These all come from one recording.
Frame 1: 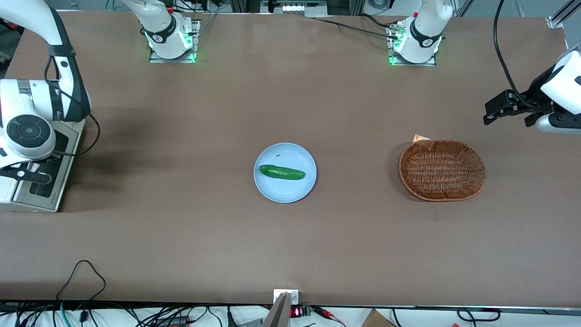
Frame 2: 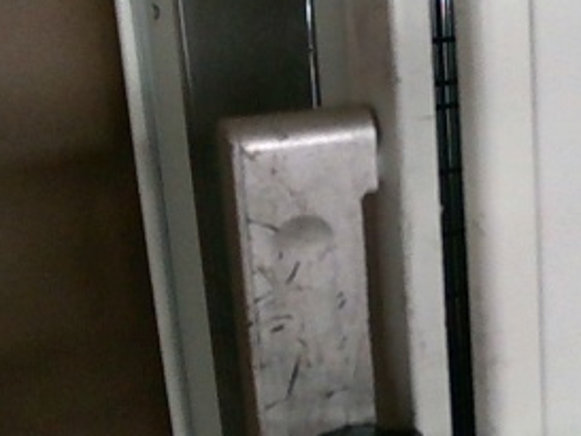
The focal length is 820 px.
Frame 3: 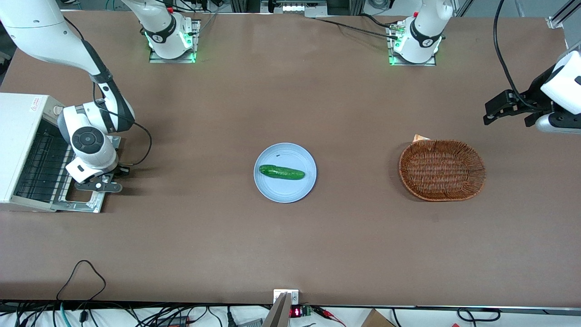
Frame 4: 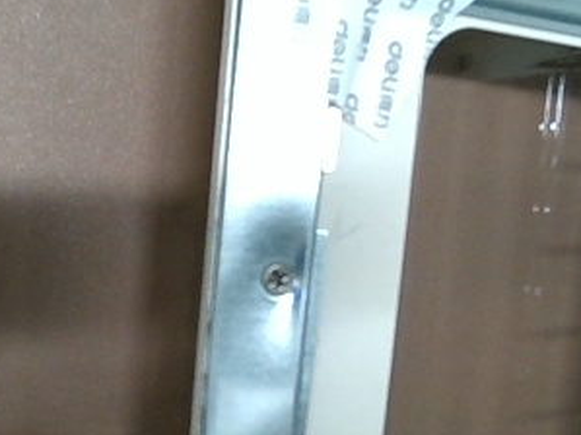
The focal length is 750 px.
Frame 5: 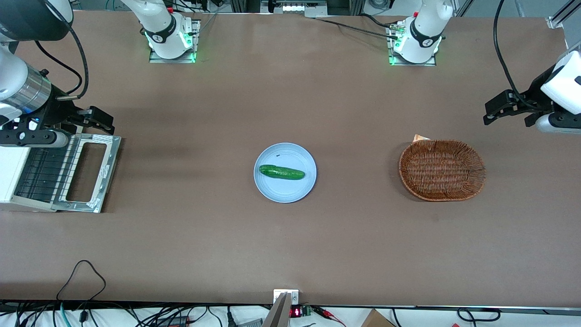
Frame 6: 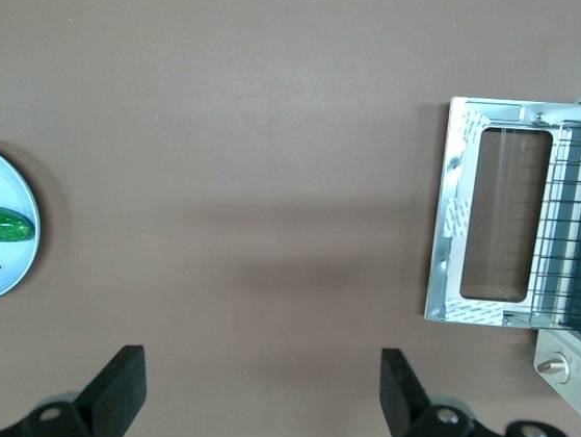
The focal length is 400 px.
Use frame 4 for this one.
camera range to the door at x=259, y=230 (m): 0.131
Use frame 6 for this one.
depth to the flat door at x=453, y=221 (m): 0.506
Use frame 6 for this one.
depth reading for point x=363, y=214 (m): 0.545
